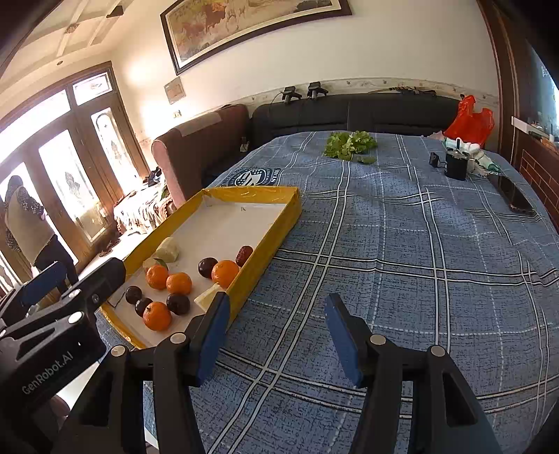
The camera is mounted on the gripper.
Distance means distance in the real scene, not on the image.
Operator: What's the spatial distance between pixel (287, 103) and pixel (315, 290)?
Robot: Around 168 centimeters
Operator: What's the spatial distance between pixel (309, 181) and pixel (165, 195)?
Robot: Around 169 centimeters
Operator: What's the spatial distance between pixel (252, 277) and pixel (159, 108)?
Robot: Around 300 centimeters
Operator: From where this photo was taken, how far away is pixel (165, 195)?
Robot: Around 171 centimeters
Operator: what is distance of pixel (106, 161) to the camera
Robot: Around 220 centimeters
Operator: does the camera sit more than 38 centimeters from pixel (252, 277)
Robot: No
